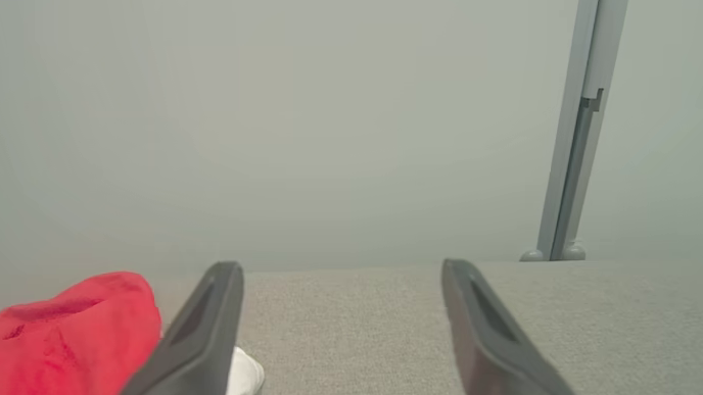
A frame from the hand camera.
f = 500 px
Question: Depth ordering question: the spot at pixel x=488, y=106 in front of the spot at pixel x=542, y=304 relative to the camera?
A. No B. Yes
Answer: A

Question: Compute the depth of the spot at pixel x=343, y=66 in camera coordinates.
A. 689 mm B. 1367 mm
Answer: A

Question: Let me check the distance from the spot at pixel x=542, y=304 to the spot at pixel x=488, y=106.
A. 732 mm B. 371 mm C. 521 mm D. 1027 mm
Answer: B

